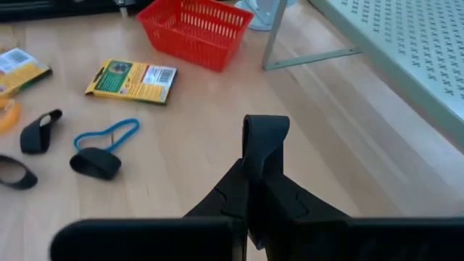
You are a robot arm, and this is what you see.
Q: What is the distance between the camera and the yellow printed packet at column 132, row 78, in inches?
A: Somewhere near 13.0 in.
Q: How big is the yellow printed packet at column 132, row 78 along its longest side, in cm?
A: Estimated 10.7 cm.
